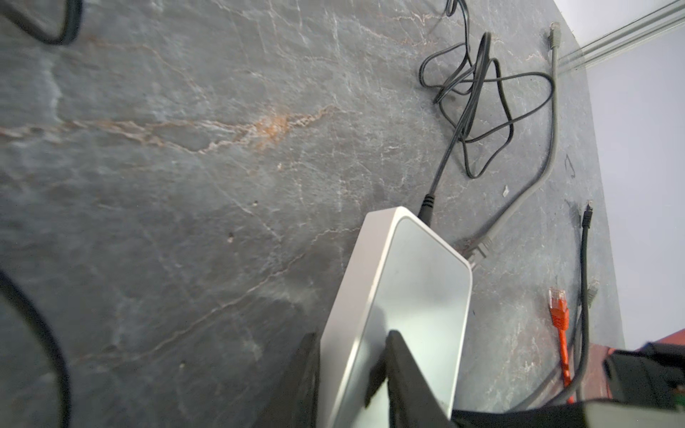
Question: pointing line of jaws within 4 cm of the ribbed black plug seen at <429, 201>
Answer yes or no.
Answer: no

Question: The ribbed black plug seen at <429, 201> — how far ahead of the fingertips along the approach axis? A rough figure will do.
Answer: 8 cm

